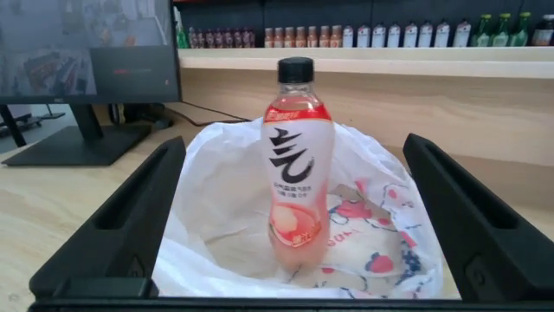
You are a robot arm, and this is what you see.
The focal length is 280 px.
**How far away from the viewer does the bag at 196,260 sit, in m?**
0.245 m.

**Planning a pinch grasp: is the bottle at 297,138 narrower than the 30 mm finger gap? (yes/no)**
No

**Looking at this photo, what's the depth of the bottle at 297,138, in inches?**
I'd estimate 8.8 in.

